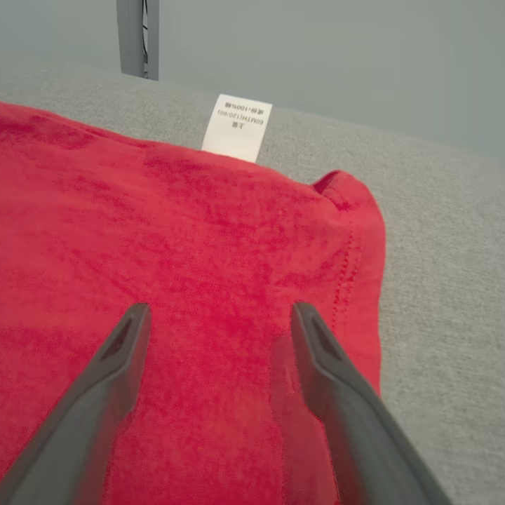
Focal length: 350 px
How wide is the label at (238, 123) where the fingers would close on it, in mm?
=> The span of the label at (238, 123) from edge to edge is 25 mm.
